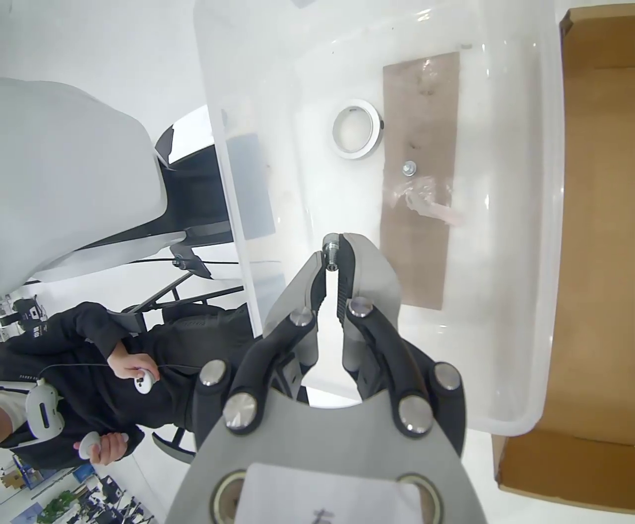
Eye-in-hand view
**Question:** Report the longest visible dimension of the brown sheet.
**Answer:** about 21.7 centimetres

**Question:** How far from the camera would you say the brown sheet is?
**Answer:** about 22.5 centimetres

